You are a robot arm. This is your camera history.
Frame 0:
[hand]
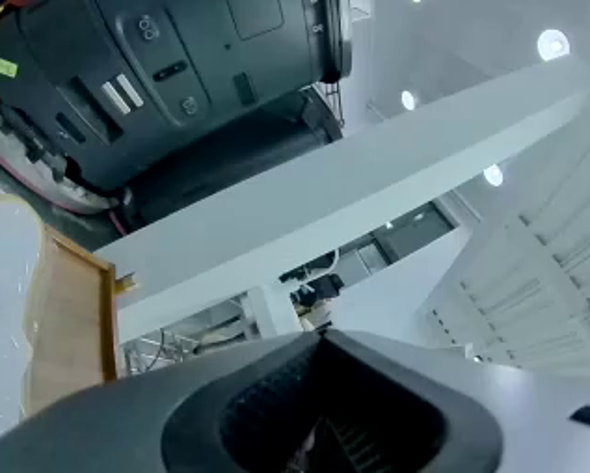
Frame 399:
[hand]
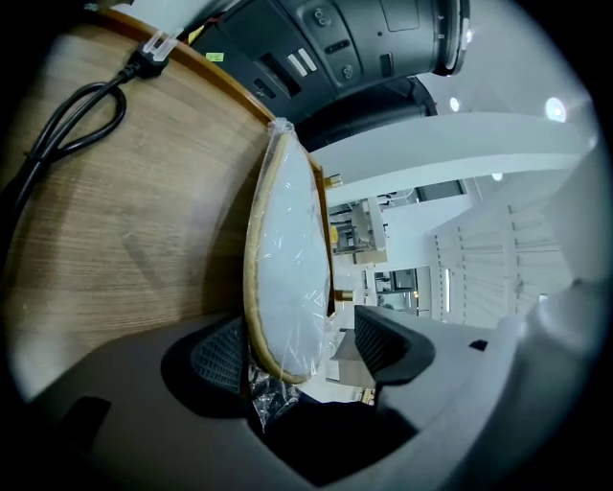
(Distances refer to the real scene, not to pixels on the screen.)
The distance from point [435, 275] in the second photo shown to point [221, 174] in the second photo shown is 4676 mm.
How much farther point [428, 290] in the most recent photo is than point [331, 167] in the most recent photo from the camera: 2725 mm.
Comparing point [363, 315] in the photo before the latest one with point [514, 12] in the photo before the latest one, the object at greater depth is point [363, 315] in the photo before the latest one.
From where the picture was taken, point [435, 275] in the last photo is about 3014 mm away.
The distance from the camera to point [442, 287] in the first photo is 3570 mm.
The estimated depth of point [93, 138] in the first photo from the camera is 624 mm.
